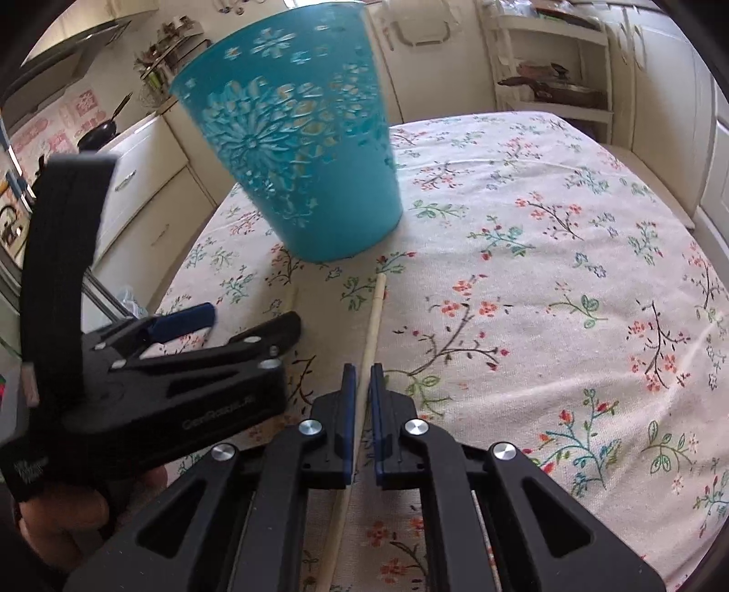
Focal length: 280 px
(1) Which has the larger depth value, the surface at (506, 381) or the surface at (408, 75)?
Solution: the surface at (408, 75)
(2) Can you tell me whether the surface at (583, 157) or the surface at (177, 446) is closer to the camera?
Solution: the surface at (177, 446)
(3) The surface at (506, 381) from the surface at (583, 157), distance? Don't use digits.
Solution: twenty-five centimetres
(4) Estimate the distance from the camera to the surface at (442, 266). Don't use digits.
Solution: sixteen centimetres
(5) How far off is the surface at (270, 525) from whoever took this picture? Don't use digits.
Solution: four centimetres
